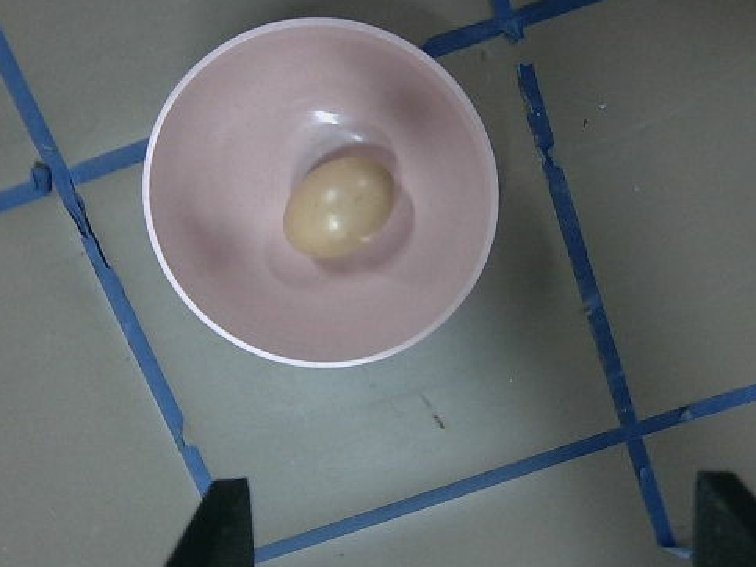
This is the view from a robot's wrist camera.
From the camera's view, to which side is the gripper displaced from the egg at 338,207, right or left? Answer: Right.
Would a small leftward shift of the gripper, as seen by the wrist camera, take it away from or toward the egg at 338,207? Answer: Toward.
